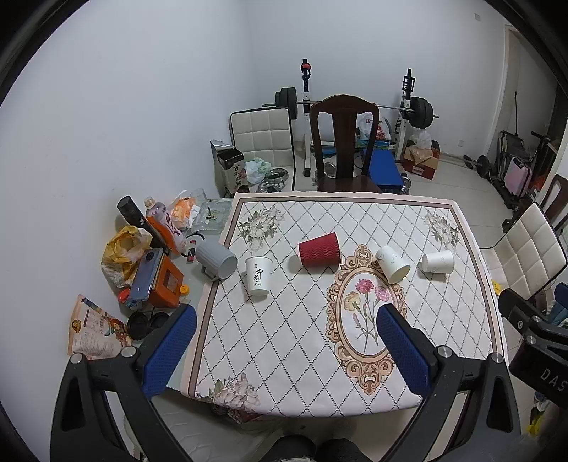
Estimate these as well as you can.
- the red ribbed cup at pixel (x=318, y=250) width across: 10.5 centimeters
- which nearer the patterned tablecloth at pixel (x=284, y=338) vs the dark wooden chair at pixel (x=344, y=142): the patterned tablecloth
- d(the grey ribbed cup at pixel (x=217, y=261), the patterned tablecloth at pixel (x=284, y=338)): 25.6 centimeters
- est. distance the orange box at pixel (x=165, y=286) to the yellow bag at pixel (x=123, y=254): 15.7 centimeters
- lens-to-orange box at pixel (x=165, y=286) distance: 51.4 centimeters
